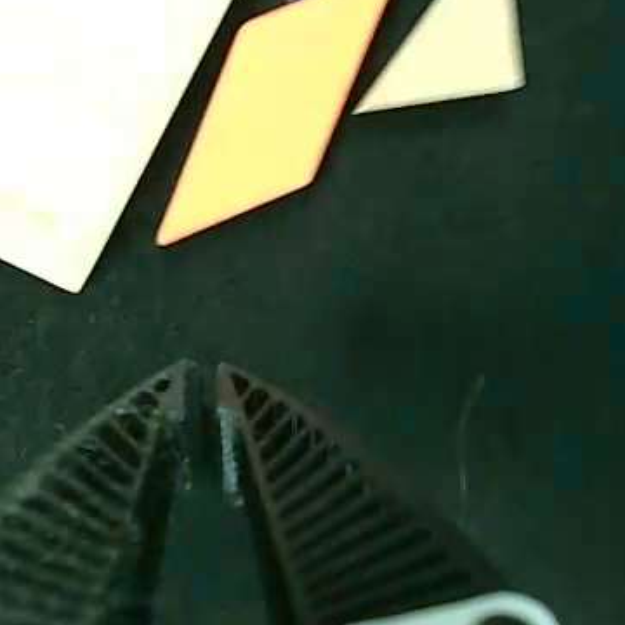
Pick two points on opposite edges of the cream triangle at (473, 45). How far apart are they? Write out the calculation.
Actual size: about 2.7 cm
Edges: (426, 11), (525, 82)
Size in the image = sqrt((525 - 426)^2 + (82 - 11)^2) = 122 px
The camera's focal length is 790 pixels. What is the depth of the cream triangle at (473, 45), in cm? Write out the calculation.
Depth = focal length * actual size / size in the image = 790 * 2.7 / 122 = 17.5 cm
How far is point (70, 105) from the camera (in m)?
0.17
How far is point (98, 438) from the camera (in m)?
0.11
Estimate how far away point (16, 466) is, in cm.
17.9
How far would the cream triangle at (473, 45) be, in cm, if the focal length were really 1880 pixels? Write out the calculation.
Depth = focal length * actual size / size in the image = 1880 * 2.7 / 122 = 41.6 cm
